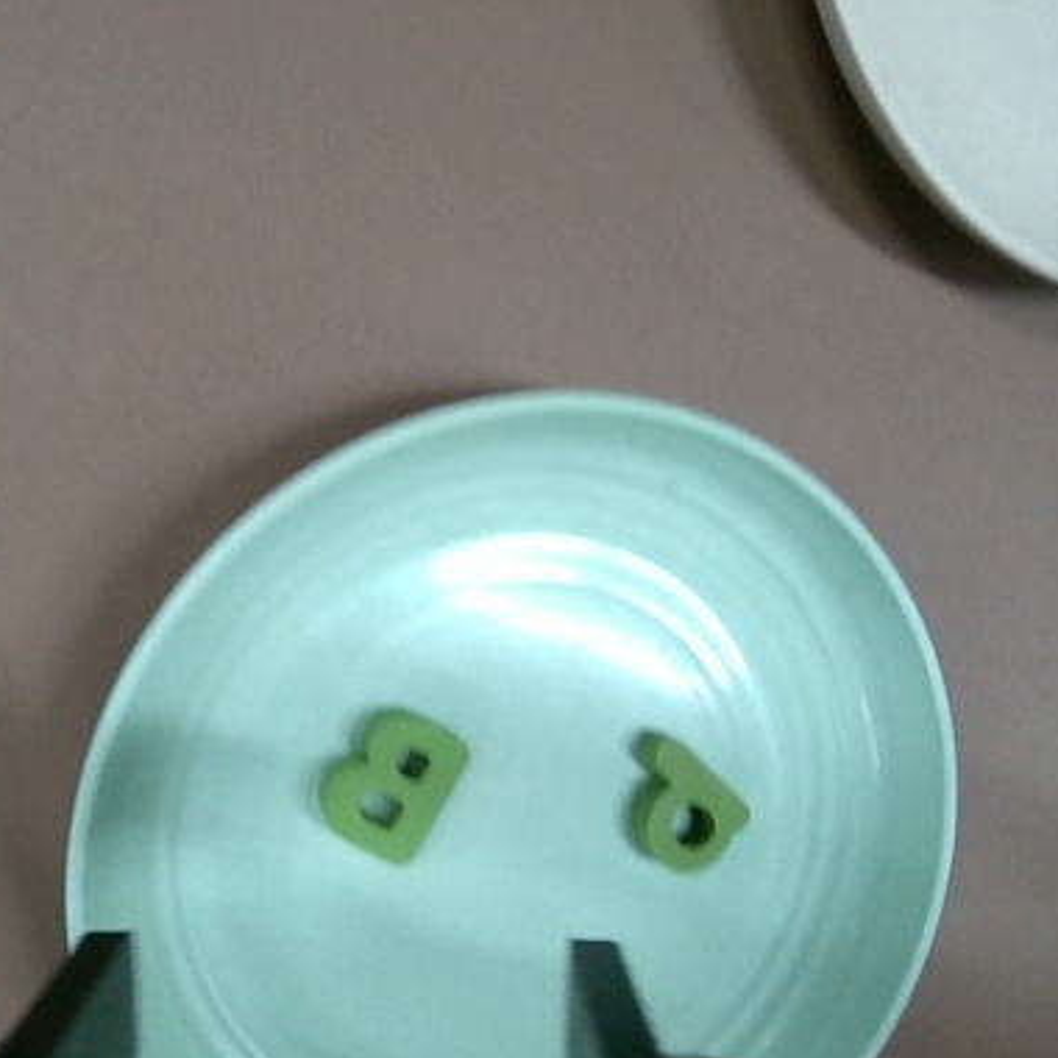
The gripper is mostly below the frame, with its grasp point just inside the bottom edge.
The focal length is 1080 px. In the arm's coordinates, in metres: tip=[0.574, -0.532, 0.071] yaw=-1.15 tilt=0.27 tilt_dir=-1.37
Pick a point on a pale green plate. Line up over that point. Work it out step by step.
Pale green plate: at (561, 574)
Going straight down, the gripper lands at: (285, 853)
Offset right in the picture ~ 0.062 m
Offset up in the picture ~ 0.058 m
Picture right, in the arm's axes = (cos(yaw), sin(yaw)) = (cos(-1.15), sin(-1.15)) = (0.408, -0.913)
Picture up, in the arm's axes = (-sin(yaw), cos(yaw)) = (0.913, 0.408)
Move = offset right * picture right + offset up * picture up = 0.062 * (0.408, -0.913) + 0.058 * (0.913, 0.408) = (0.078, -0.033) m
New position = tip + move = (0.574, -0.532) + (0.078, -0.033) = (0.652, -0.565) m
Length of the move = sqrt(0.078**2 + (-0.033)**2) = 0.085 m
Lined up to begin with (within 0.02 m)? 0.085 >= 0.02, so no
